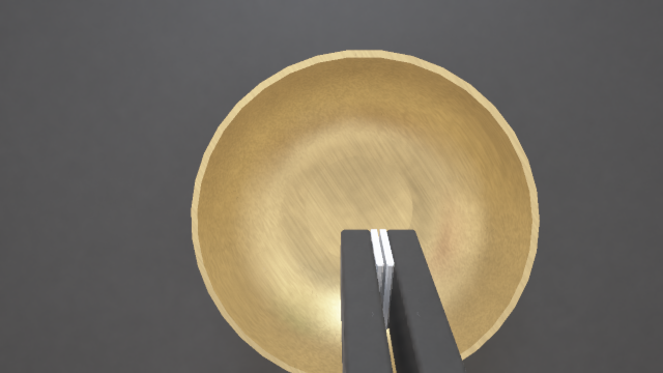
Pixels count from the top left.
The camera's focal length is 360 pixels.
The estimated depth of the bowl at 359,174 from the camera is 208 millimetres.
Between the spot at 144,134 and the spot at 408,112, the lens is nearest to the spot at 408,112.
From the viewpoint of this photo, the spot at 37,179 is 227 millimetres away.
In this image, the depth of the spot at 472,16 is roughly 197 millimetres.
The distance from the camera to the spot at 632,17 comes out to 191 millimetres.
